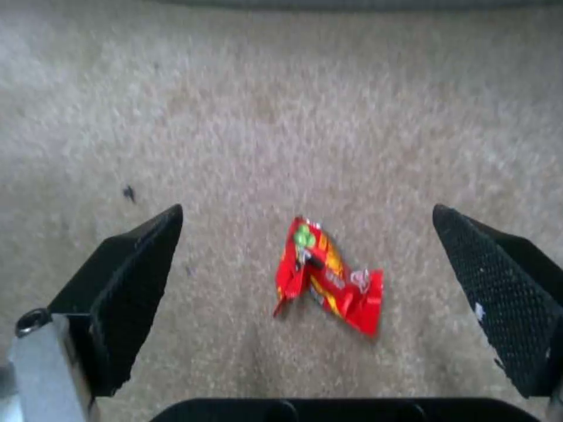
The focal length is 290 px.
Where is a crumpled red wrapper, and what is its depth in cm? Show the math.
Location: (329, 275)
Opposite edges: (278, 264), (383, 286)
Span in pixels = sqrt((383 - 278)**2 + (286 - 264)**2) = 107 px
Real span ~ 7.5 cm
Distance = focal length * real span / span in pixels = 290 * 7.5 / 107 = 20.3 cm
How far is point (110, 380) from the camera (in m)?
0.07
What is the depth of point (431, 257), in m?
0.21
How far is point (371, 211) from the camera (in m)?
0.23
